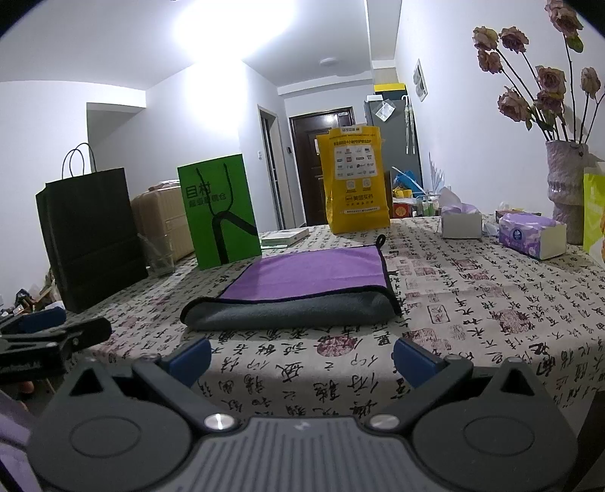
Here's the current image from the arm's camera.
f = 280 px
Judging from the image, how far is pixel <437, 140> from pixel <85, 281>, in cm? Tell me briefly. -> It comes to 247 cm.
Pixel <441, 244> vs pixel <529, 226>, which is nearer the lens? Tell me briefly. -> Pixel <529, 226> is closer.
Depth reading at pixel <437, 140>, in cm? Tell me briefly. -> Roughly 198 cm.
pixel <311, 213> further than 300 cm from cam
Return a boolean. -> true
